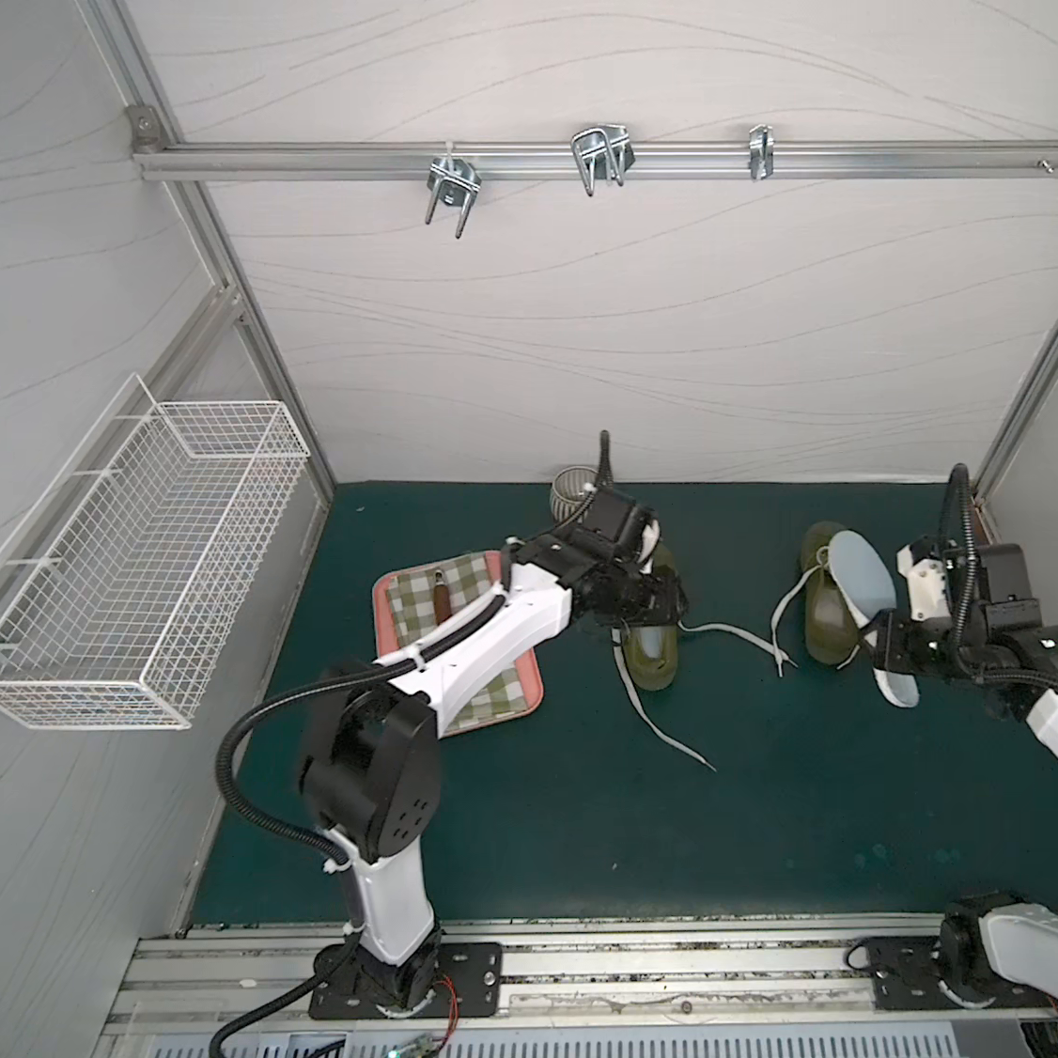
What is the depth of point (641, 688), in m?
0.981
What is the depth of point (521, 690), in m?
0.970
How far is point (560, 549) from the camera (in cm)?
65.3
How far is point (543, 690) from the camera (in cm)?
97.2
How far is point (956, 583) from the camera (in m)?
0.624
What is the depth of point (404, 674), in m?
0.493
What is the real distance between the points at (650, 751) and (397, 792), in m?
0.511
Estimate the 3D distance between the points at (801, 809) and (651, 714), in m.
0.230
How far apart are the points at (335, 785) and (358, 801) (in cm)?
2.2
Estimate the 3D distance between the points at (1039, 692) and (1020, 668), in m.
0.023
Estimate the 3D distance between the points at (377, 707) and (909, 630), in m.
0.517
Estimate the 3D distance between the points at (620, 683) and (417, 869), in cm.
42.6
